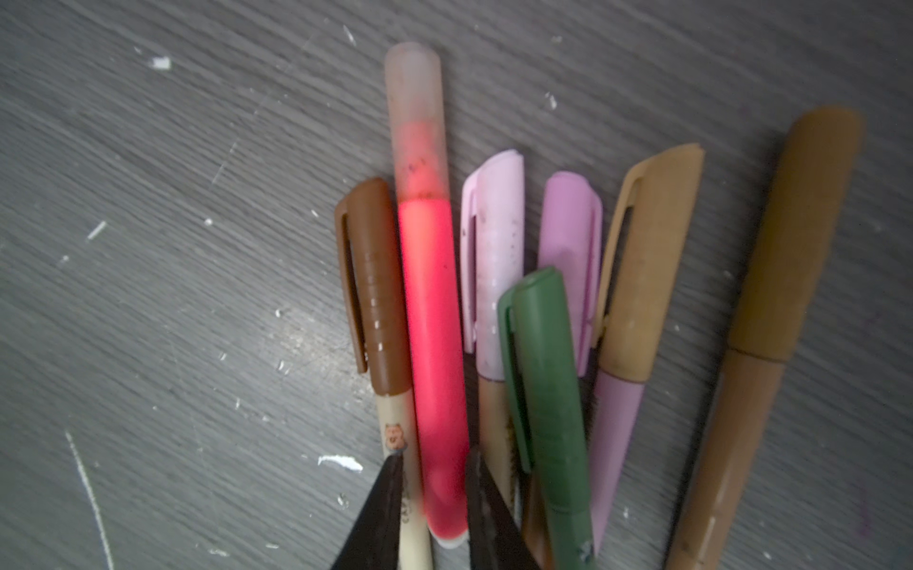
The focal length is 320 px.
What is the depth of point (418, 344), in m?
0.09
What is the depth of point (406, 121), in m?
0.08
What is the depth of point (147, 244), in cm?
10.9
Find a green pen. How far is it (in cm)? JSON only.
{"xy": [534, 321], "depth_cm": 7.5}
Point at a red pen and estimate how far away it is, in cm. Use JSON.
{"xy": [413, 64], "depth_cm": 8.3}
